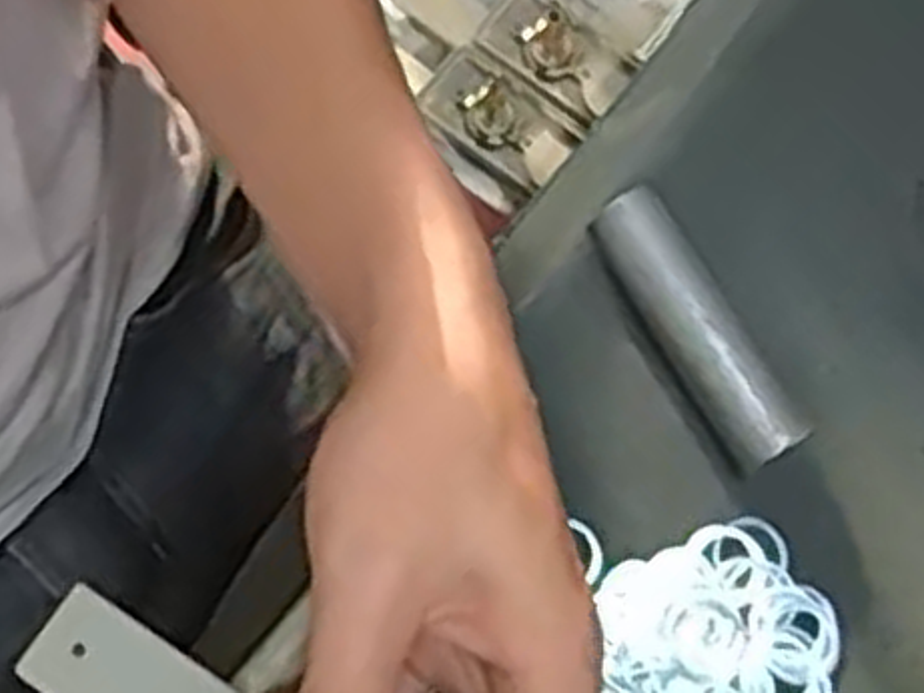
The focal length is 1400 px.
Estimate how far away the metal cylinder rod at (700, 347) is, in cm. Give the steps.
Edges: (609, 201), (778, 458)
Physical size ≈ 9.6 cm
Apparent size = √((778 − 609)² + (458 − 201)²) = 308 px
Distance = focal length × physical size / apparent size = 1400 × 9.6 / 308 = 43.6 cm
